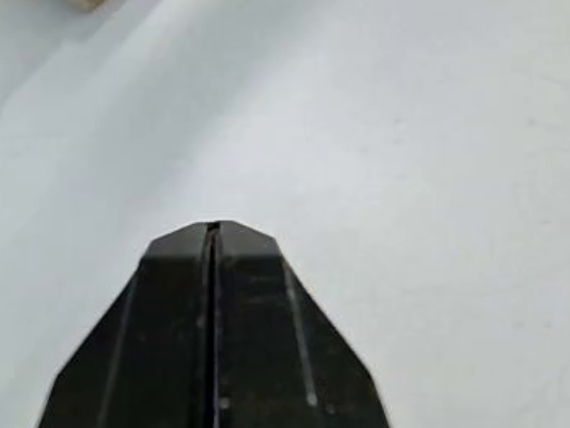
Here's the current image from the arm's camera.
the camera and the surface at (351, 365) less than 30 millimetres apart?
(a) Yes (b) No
b
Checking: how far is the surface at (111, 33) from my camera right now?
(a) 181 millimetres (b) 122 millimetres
b
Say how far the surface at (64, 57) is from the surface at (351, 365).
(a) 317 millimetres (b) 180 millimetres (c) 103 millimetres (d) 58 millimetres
c
